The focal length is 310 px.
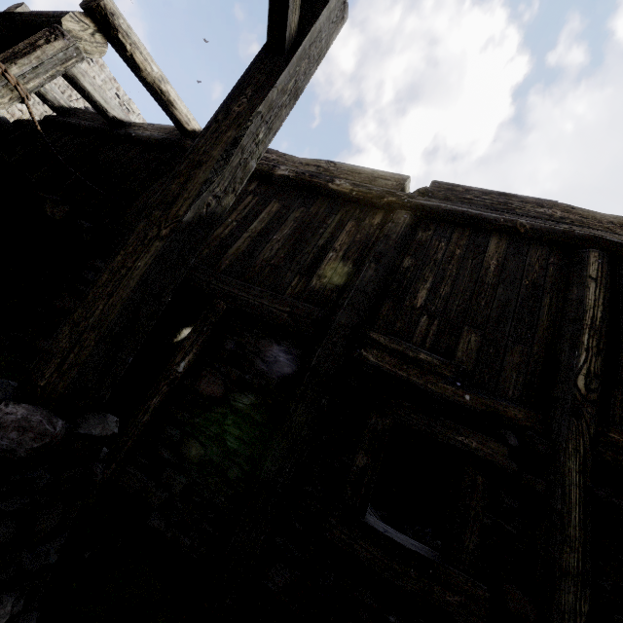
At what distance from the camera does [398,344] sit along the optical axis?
358 centimetres

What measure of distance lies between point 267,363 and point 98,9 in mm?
5452

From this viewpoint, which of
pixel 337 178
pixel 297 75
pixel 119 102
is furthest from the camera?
pixel 119 102

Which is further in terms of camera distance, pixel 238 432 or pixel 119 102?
pixel 119 102

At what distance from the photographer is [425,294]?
3908 millimetres

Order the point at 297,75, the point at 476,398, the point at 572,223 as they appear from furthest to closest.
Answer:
the point at 572,223, the point at 476,398, the point at 297,75

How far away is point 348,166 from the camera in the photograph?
213 inches

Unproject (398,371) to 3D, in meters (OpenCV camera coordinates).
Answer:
(0.96, 0.66, 3.45)

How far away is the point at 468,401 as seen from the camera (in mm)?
3219

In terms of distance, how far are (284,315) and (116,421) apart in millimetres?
2340

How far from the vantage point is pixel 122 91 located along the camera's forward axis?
16594mm

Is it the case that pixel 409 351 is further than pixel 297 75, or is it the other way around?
pixel 409 351

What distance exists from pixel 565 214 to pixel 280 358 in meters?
4.29

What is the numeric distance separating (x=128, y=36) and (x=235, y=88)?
4306 mm

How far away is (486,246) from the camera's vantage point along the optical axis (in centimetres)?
417

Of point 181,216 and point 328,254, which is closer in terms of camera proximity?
point 181,216

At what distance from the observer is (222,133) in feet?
6.67

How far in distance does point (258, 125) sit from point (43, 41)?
4.30 m

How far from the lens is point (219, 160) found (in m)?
1.97

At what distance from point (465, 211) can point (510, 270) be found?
1071 millimetres

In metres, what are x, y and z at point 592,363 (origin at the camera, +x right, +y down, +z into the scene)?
(2.83, 0.53, 3.14)

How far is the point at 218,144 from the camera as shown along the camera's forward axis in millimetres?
2002

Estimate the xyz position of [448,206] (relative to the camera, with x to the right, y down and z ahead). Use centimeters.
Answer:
(198, -152, 452)
